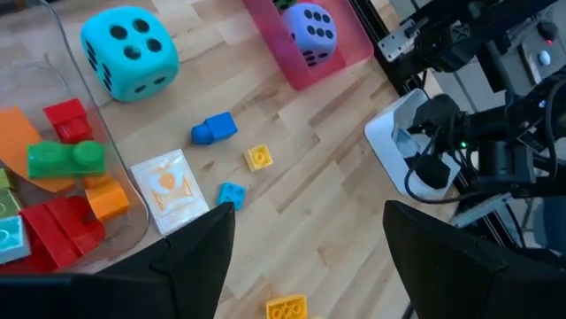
- which of the point at <183, 300> and the point at <199, 140> does the camera see from farther away
- The point at <199, 140>
- How far back from the lens is the point at <213, 156>? No need to be exact.
- 420 mm
- Calculate the distance from the point at <77, 130> to the point at <183, 300>. No need to be exact.
- 297 mm
- Which object lies further away from the lens, the point at <464, 104> or the point at <178, 129>?
- The point at <464, 104>
- Of the point at <77, 130> and the point at <341, 298>, which sits deeper in the scene?
- The point at <341, 298>
- Please give distance of the point at <464, 104> from the point at <178, 129>. No need to be exact.
- 2874 mm
